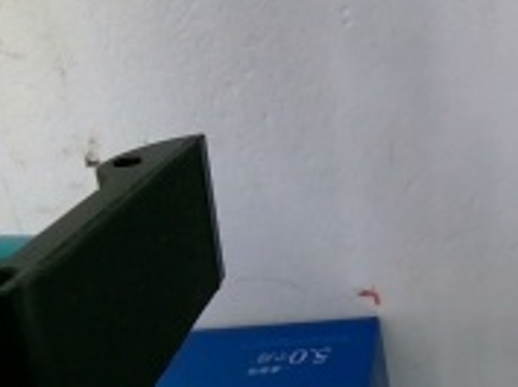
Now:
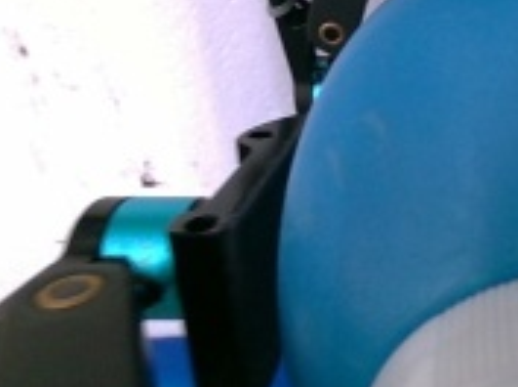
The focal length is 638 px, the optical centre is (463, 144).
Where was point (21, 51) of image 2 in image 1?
out of view
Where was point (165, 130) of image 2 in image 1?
[114, 105]
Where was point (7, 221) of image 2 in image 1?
out of view
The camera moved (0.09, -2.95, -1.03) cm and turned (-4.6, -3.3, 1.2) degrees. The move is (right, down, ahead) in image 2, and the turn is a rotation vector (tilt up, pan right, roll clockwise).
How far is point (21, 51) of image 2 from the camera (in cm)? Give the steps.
In image 1: out of view, so can't triangulate
Depth: about 27.3 cm
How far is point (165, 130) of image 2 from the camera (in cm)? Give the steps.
In image 1: (114, 105)
Lens distortion: small
Corrected for the turn = (114, 105) rotated by (4.6, 3.3, -1.2) degrees = (157, 62)
Shift in y = 62 - 130 = -68 px
Pixels from centre = 62 - 144 = -82 px
Depth = (focal length * move down - pixels from centre * move ahead) / shift = (638 * (-2.95) - (-82) * (-1.03)) / (-68) = (-1882.1 - 84.46) / (-68) = -1966.56 / (-68) = 28.9 cm
